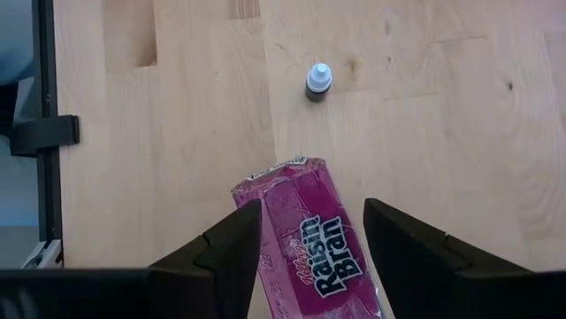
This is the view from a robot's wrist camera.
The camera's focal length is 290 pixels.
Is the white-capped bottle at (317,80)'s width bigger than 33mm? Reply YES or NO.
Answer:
NO
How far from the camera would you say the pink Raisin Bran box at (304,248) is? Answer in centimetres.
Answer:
11.5
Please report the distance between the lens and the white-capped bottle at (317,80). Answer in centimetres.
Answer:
20.6
